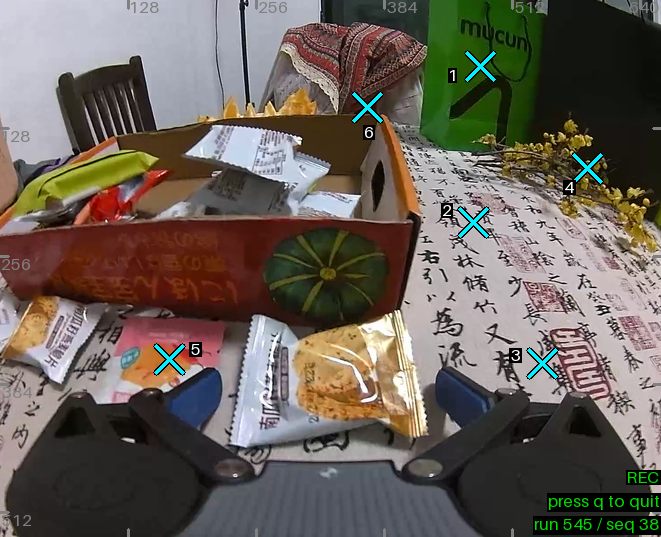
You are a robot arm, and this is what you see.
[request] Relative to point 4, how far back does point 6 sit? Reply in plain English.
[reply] The camera's distance to point 6 is greater than its distance to point 4 by 27.1 inches.
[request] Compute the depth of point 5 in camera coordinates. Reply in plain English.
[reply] Point 5 is at a depth of 6.1 inches.
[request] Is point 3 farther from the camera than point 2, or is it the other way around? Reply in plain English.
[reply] Between point 3 and point 2, the more distant from the lens is point 2.
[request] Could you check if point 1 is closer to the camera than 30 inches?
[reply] yep
